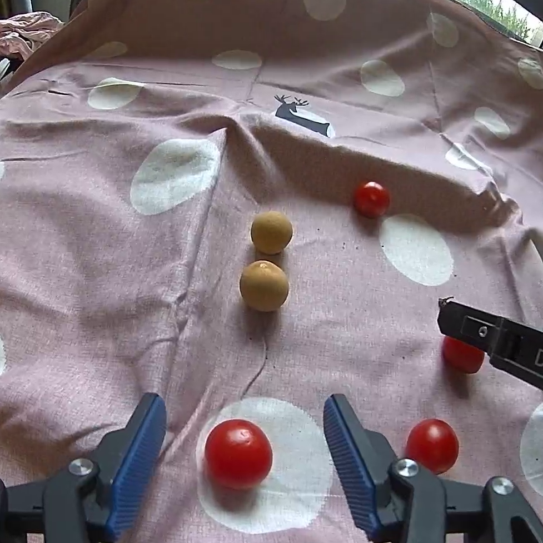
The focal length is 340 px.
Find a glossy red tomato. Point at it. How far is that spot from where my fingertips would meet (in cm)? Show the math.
Where the fingertips would meet: at (249, 404), depth ≈ 13.1 cm
Glossy red tomato: at (238, 447), depth ≈ 12.5 cm
Ahead = object depth - fingertip depth = 12.5 - 13.1 = -0.6 cm
Right of the fingertips ≈ -0.4 cm
Down from the fingertips ≈ 1.6 cm
Straight-line distance = √(ahead² + right² + down²) = √((-0.6)² + (-0.4)² + 1.6²) = 1.8 cm
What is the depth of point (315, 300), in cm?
19.6
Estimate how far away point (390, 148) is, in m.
0.295
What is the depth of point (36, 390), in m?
0.129
